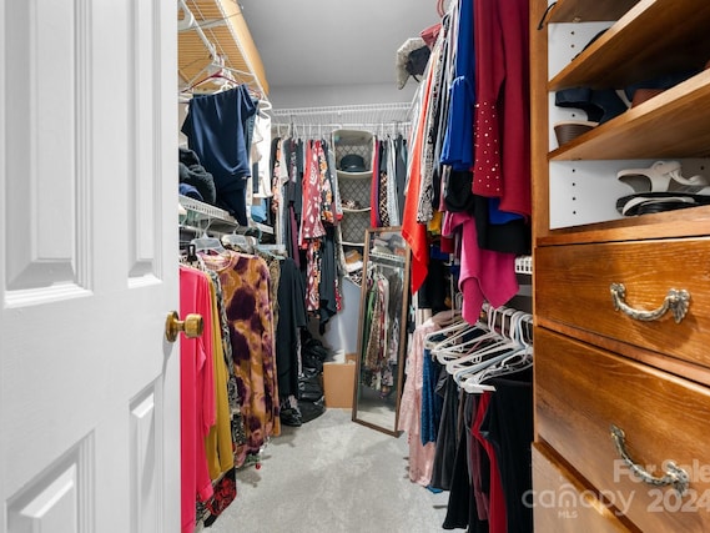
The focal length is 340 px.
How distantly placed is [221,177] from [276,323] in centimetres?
102

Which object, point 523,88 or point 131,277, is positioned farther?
point 523,88

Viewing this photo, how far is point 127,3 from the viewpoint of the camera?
21.3 inches

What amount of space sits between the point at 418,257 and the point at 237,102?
1136 millimetres

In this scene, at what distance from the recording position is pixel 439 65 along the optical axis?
109 cm

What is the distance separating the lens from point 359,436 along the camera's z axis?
7.19ft

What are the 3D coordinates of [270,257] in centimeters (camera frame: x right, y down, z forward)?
(-56, -6, 219)

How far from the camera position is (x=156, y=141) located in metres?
0.64

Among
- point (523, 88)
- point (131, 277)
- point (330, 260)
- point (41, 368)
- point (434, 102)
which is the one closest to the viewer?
point (41, 368)

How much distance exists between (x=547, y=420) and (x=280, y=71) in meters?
2.97

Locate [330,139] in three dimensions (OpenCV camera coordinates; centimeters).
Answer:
(-21, -105, 279)

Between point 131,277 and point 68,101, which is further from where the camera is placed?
point 131,277

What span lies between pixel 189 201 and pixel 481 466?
4.37 feet

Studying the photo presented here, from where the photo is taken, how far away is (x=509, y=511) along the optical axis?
34.1 inches

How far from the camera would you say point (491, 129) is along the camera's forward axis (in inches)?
32.8

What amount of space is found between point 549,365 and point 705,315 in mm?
324

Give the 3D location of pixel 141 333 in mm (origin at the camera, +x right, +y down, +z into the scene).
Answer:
(-367, 115, 565)

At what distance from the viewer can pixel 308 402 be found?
249cm

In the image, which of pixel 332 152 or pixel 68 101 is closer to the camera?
pixel 68 101

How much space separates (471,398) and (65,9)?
4.08 feet

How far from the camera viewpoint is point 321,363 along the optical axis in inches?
106

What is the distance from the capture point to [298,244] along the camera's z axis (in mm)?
2571

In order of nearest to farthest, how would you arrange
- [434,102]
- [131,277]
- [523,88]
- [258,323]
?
[131,277]
[523,88]
[434,102]
[258,323]
